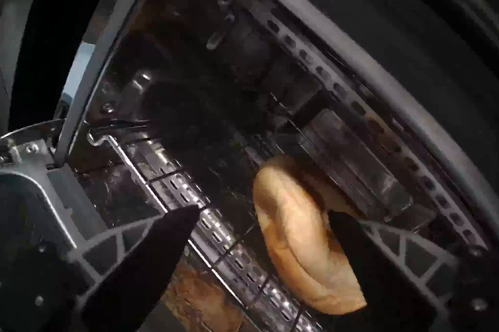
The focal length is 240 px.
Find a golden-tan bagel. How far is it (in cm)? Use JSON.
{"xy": [293, 198], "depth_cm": 12.0}
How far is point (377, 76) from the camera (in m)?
0.07
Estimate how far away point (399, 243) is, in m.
0.08
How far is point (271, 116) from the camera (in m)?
0.38
